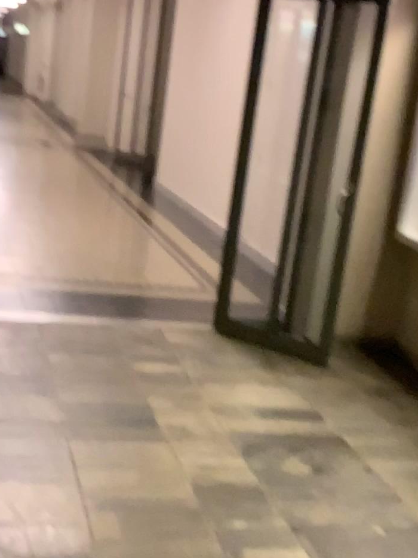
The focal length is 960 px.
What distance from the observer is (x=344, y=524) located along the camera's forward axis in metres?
3.68

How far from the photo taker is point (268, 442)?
4399 millimetres

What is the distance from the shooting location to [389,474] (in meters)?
4.22

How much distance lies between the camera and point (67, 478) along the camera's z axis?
12.2ft
